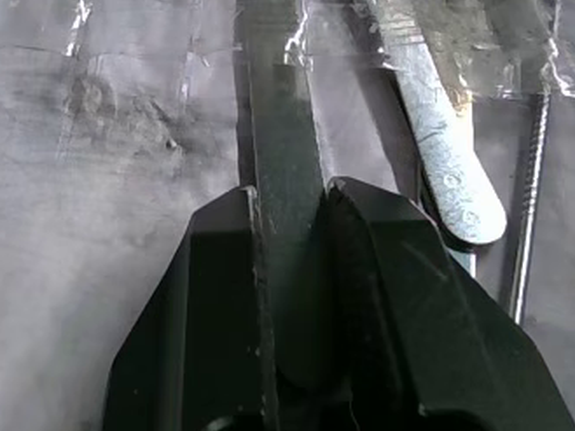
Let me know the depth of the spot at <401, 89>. 11.6 centimeters
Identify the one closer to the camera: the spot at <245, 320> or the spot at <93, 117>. the spot at <245, 320>
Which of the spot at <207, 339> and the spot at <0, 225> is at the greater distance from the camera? the spot at <0, 225>
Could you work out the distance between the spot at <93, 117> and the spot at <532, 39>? 7.9 centimeters
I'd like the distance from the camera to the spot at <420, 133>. 11.3 centimeters
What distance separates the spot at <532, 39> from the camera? 12.5 centimeters
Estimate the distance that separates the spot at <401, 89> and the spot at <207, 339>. 6.5 centimeters
